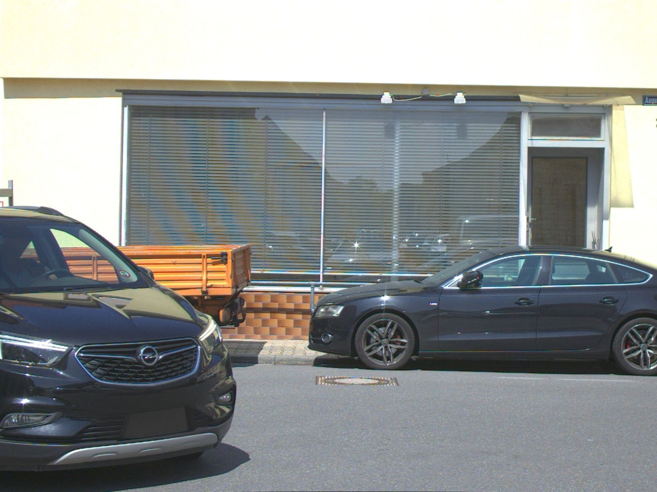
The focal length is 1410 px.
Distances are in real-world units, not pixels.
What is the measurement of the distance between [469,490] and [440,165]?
14.2m

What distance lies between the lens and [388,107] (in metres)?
18.2

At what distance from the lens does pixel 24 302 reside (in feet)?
27.4

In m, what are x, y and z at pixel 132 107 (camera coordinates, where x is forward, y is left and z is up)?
(18.27, 2.54, 1.78)

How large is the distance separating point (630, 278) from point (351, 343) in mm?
3154

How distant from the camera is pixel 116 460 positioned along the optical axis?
7814mm

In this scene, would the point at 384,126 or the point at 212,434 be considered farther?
the point at 384,126

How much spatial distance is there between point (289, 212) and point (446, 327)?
24.5 ft

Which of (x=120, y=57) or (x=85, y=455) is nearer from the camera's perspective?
(x=85, y=455)

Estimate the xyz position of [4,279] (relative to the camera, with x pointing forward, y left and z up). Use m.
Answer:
(9.74, 2.23, -0.23)

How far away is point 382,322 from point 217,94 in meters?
4.48

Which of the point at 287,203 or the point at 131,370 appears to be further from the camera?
the point at 287,203

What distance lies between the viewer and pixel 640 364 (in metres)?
15.1

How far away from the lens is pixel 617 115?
59.4ft

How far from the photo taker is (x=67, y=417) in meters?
7.75

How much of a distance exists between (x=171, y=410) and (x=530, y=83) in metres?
10.9

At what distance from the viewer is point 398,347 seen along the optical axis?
15.3m

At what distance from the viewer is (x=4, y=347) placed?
25.5 feet

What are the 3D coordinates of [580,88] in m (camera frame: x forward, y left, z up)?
(18.00, -3.24, 2.01)

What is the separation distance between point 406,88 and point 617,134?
2780 mm

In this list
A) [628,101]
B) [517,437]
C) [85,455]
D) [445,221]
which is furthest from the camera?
[445,221]

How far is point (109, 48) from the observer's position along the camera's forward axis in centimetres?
1808

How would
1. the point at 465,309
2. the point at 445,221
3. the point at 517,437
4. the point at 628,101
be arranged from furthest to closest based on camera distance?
1. the point at 445,221
2. the point at 628,101
3. the point at 465,309
4. the point at 517,437
